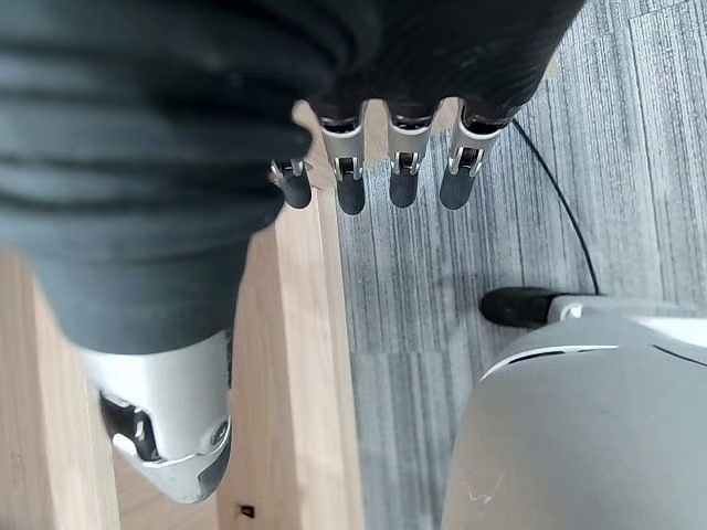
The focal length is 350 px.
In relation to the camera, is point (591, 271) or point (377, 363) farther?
point (377, 363)

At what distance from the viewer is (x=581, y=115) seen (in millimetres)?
531

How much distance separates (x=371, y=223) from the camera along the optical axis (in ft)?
2.293

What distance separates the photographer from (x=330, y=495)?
670 millimetres

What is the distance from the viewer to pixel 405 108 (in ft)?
0.383

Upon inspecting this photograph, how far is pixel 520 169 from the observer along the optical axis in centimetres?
57.1

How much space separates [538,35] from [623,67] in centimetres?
63.4

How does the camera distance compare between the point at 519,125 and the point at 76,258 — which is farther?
the point at 519,125

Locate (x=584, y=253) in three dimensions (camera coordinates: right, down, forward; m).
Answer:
(0.378, -0.044, 0.532)

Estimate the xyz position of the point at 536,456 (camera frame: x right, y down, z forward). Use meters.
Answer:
(0.064, 0.057, 0.112)

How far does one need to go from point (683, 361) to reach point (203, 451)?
180mm

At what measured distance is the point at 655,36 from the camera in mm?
487

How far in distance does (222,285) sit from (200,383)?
0.021m

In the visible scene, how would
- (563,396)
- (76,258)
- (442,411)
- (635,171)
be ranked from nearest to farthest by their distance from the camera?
(76,258) → (563,396) → (635,171) → (442,411)

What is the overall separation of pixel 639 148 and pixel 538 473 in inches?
23.65

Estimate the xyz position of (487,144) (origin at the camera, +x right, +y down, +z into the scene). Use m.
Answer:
(0.061, -0.056, 0.141)

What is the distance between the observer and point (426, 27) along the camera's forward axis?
6.2 centimetres

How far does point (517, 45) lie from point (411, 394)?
0.653 meters

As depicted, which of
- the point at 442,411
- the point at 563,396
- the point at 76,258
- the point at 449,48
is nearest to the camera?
the point at 76,258

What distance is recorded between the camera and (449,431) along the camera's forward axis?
628mm

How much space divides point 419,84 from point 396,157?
0.087 metres

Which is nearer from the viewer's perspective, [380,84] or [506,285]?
[380,84]

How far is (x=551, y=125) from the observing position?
1.802 ft
